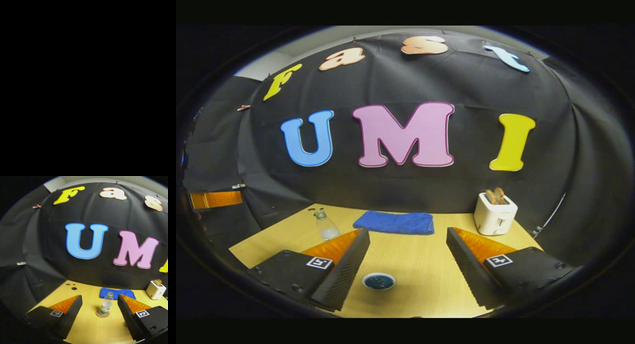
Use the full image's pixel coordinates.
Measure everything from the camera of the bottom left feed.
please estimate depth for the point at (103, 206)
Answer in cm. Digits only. 48.0
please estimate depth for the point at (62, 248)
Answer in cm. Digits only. 67.6
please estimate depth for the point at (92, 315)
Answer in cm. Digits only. 34.3
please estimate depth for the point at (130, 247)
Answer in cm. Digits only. 51.0
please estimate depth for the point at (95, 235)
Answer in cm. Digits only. 56.3
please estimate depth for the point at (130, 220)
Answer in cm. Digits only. 45.1
